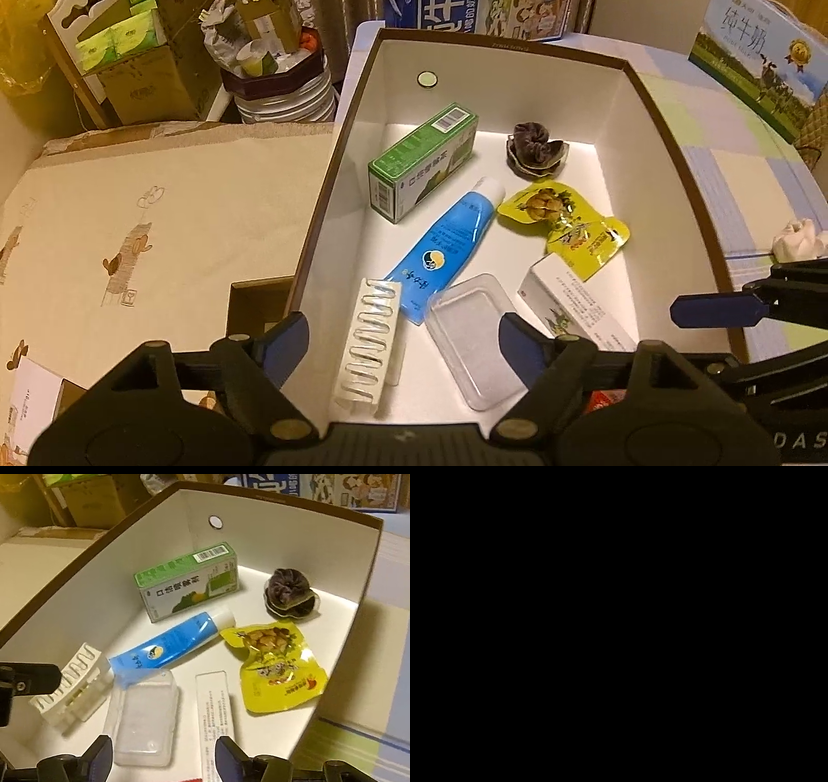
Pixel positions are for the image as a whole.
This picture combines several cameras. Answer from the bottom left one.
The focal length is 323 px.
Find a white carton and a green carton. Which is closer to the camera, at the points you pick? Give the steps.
White carton: at (214, 725), depth ≈ 23.8 cm
Green carton: at (186, 580), depth ≈ 33.6 cm
Comparison: 23.8 < 33.6
Closer to the camera: white carton
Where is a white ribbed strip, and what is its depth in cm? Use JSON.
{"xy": [74, 686], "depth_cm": 28.7}
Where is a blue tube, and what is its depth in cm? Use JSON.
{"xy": [169, 654], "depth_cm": 32.2}
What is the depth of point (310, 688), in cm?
26.1
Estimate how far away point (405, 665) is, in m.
0.259
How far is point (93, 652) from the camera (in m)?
0.301
